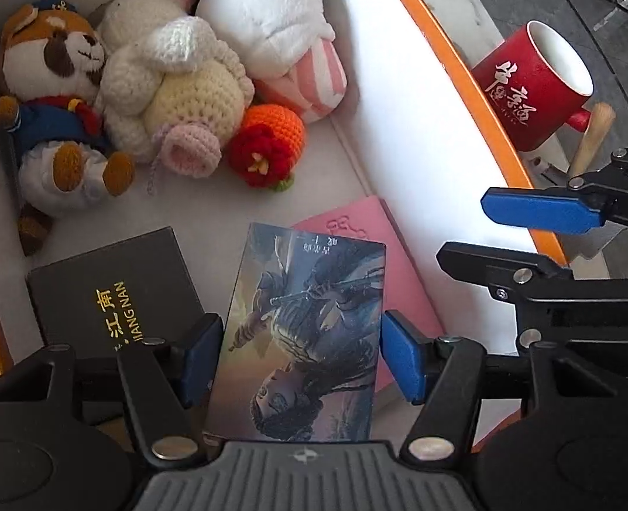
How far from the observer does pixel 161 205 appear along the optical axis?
9.08 inches

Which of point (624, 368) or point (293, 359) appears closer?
point (624, 368)

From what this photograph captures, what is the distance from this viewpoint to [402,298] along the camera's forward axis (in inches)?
9.98

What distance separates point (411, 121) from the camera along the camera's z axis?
23.1cm

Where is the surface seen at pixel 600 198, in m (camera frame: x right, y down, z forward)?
(0.110, -0.019, 0.141)

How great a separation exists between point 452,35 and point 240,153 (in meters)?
0.301

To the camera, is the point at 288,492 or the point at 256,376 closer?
the point at 288,492

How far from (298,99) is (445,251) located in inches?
5.02

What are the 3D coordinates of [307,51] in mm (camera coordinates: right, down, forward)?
(-3, -113, 225)

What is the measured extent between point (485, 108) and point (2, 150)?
0.771ft

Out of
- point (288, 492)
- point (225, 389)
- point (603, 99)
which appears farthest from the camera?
point (603, 99)

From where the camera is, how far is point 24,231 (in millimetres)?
177

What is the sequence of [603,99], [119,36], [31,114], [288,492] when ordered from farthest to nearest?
[603,99] → [119,36] → [31,114] → [288,492]

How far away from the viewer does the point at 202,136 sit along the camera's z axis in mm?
193

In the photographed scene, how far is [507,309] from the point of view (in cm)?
21.0

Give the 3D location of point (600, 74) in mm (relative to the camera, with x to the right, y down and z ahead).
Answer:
(1275, -764, 1502)

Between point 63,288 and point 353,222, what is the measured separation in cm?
15.9

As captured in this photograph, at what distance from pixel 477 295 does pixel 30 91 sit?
0.254m

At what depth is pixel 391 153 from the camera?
0.255 meters

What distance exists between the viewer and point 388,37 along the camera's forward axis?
0.220 m

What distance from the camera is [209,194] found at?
0.243m

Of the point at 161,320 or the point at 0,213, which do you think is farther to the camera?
the point at 161,320

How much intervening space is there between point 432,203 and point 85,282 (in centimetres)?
18.4
